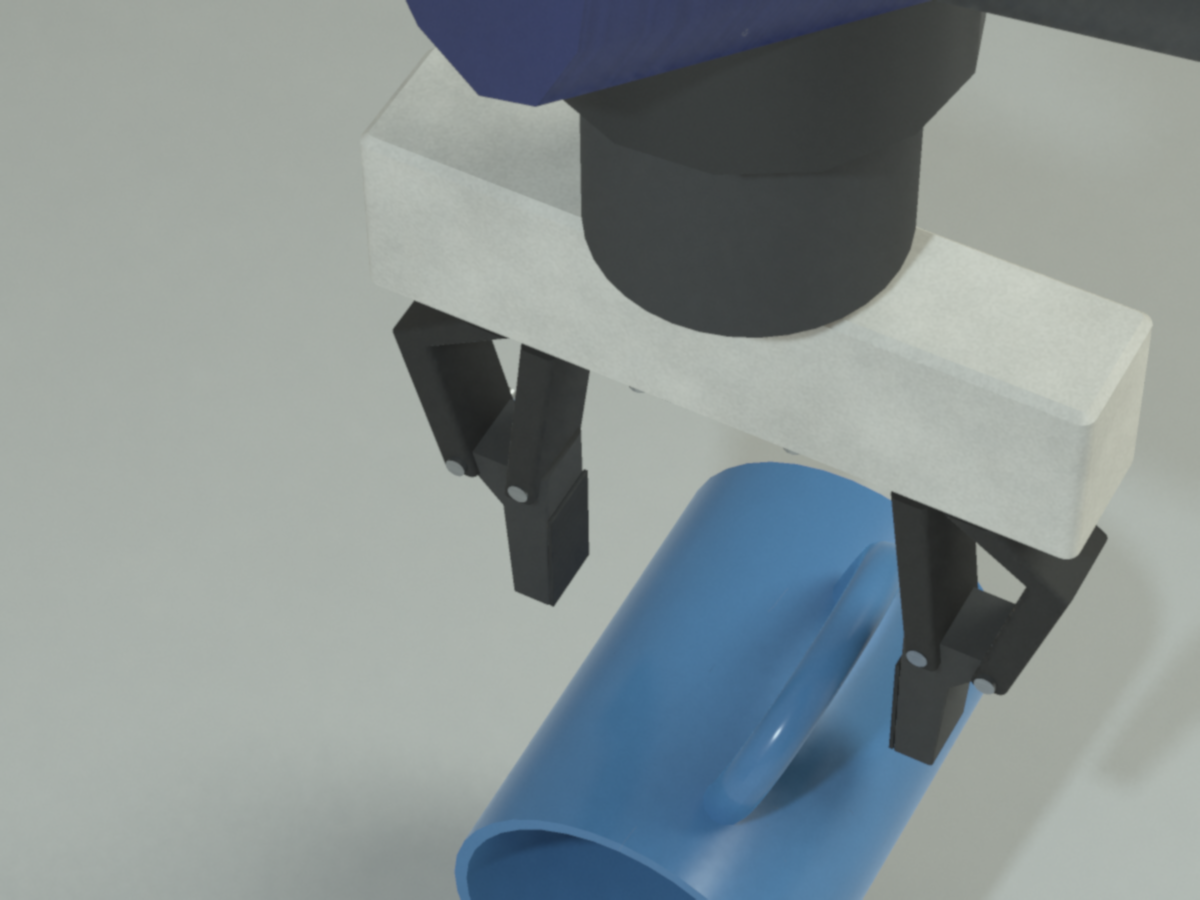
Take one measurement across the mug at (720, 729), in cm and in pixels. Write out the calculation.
True span ≈ 7.9 cm
Endpoints: (594, 645), (893, 844)
Span in the image = √((893 − 594)² + (844 − 645)²) = 359 px
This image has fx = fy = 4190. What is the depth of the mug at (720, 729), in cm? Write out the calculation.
Depth = focal length × true span / span in the image = 4190 × 7.9 / 359 = 92.2 cm
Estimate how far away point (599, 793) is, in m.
0.879
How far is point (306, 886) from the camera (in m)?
1.017
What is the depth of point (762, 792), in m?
0.862
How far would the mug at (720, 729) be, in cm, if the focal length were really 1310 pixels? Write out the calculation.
Depth = focal length × true span / span in the image = 1310 × 7.9 / 359 = 28.8 cm
